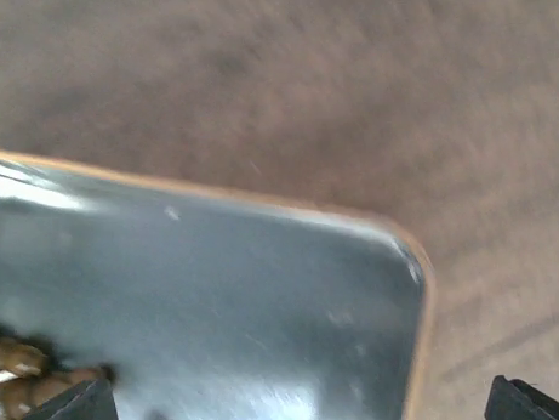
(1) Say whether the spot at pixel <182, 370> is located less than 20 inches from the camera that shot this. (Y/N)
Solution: Y.
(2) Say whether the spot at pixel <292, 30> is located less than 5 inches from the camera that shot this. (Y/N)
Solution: N.
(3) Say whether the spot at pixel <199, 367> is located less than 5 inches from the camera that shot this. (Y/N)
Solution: N.
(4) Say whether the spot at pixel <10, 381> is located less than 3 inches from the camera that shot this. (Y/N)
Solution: N.
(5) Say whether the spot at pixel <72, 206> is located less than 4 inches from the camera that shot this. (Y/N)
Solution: N.
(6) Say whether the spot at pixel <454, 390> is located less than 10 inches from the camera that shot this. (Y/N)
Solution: Y.
